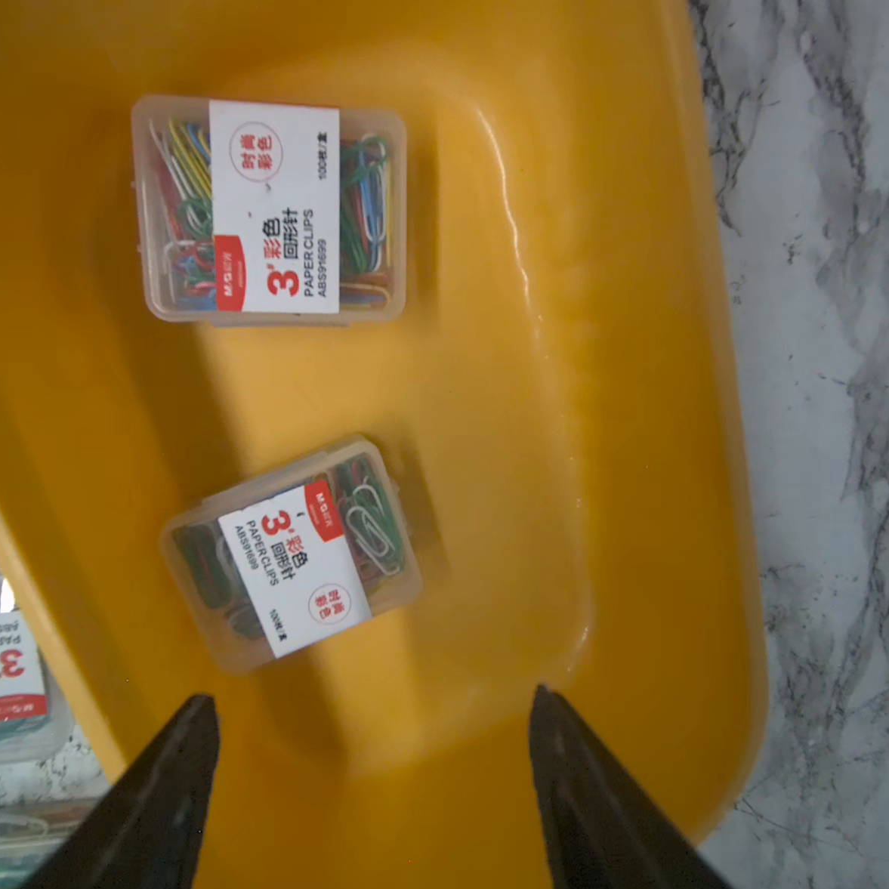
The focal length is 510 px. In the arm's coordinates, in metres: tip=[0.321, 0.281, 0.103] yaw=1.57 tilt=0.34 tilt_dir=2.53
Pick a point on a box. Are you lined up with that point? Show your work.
Box: at (256, 628)
Going straight down, the gripper lands at: (338, 579)
Error right in the image ≈ -0.025 m
Error up in the image ≈ -0.015 m
Image right, in the arm's axes = (cos(yaw), sin(yaw)) = (cos(1.57), sin(1.57)) = (0.001, 1.000)
Image up, in the arm's axes = (-sin(yaw), cos(yaw)) = (-1.000, 0.001)
Move = error right × image right + error up × image up = -0.025 × (0.001, 1.000) + (-0.015) × (-1.000, 0.001) = (0.015, -0.025) m
Goal = tip + move = (0.321, 0.281) + (0.015, -0.025) = (0.336, 0.256) m
Length of the move = √(0.015² + (-0.025)²) = 0.029 m
Lined up (within 0.02 m)? 0.029 ≥ 0.02, so no
